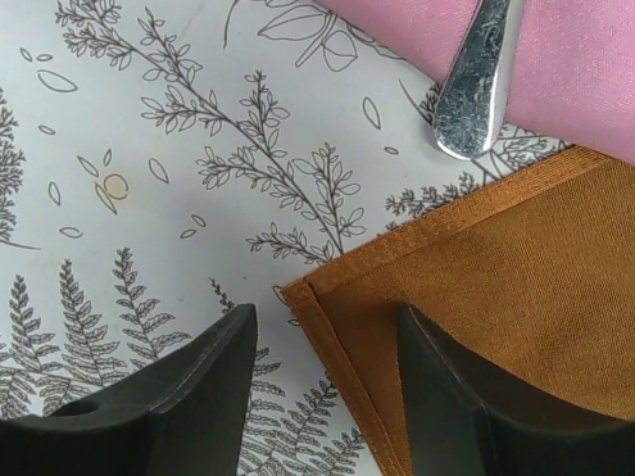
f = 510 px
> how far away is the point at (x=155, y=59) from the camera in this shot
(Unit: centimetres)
13.7
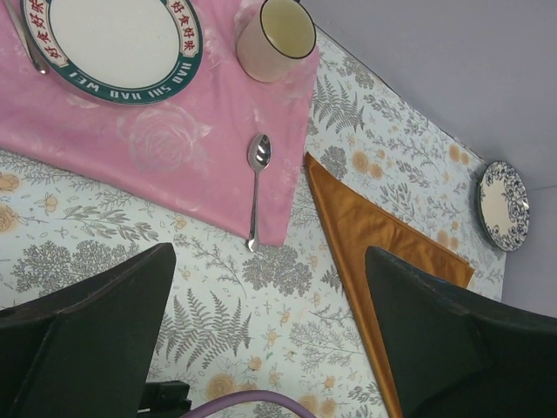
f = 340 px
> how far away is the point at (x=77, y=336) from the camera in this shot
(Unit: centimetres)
7.7
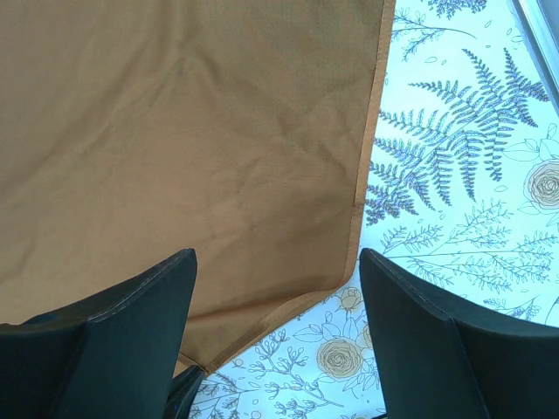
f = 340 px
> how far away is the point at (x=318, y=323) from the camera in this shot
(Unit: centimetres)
29.3
